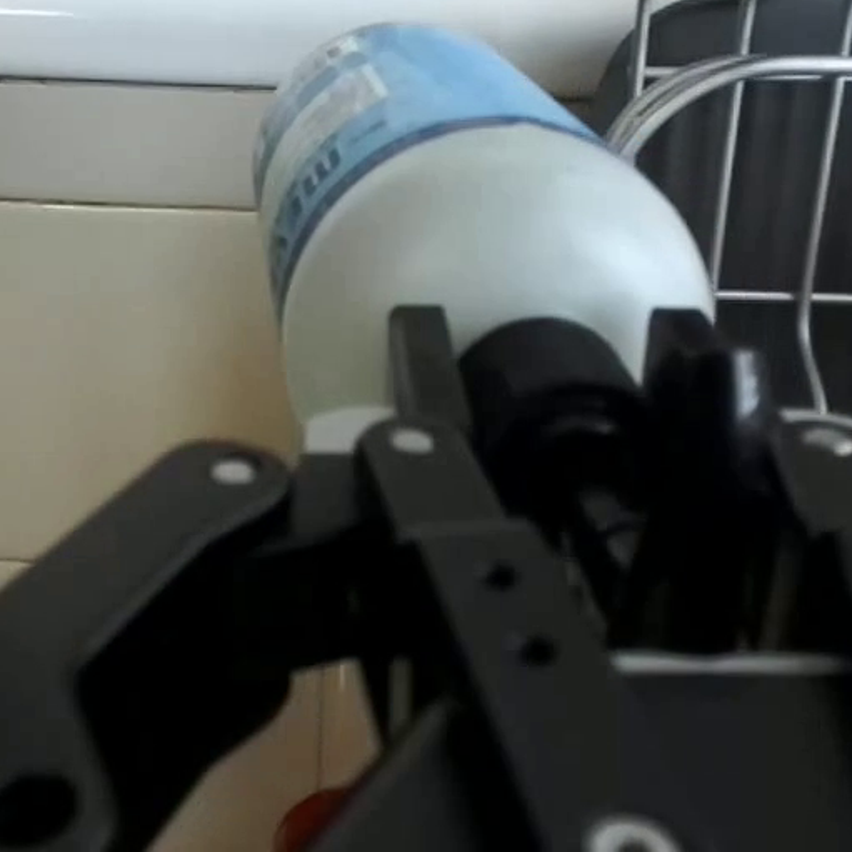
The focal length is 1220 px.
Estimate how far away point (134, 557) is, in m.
0.106
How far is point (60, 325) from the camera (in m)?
0.463
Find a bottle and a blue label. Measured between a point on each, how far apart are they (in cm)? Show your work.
Bottle: pixel (442, 195), depth ≈ 18.4 cm
Blue label: pixel (405, 82), depth ≈ 21.8 cm
Offset across the image ≈ 2.2 cm
Depth offset = 21.8 - 18.4 = 3.4 cm
Total distance = √(offset across the image² + depth offset²) = √(2.2² + 3.4²) = 4.0 cm
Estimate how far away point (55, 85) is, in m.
0.432
